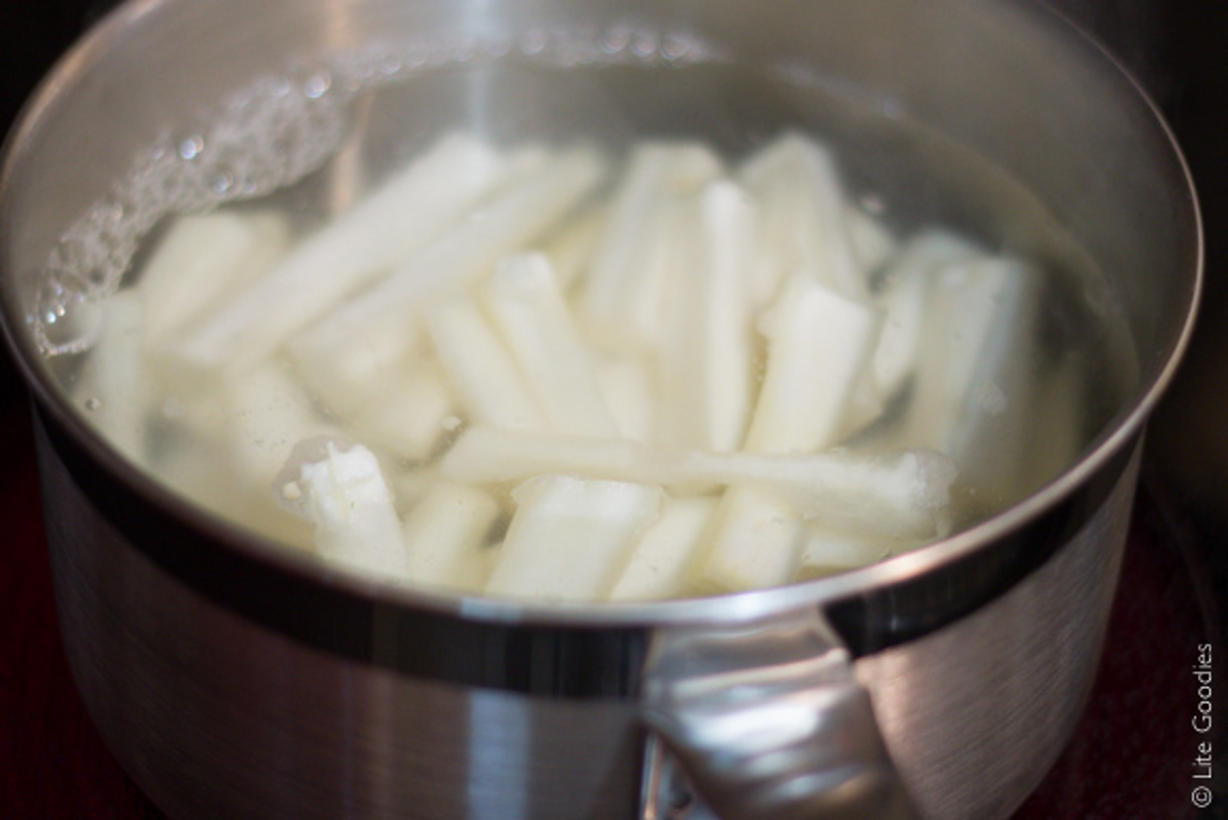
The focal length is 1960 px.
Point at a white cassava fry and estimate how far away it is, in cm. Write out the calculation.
Pixel: (788, 477)
Edge pixels: (449, 452), (945, 494)
Size in the image = sqrt((945 - 449)^2 + (494 - 452)^2) = 498 px
Real size ≈ 7.2 cm
Distance from the camera = focal length * real size / size in the image = 1960 * 7.2 / 498 = 28.3 cm
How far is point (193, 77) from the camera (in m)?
0.335
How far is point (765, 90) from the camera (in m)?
0.367
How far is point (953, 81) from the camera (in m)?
0.349
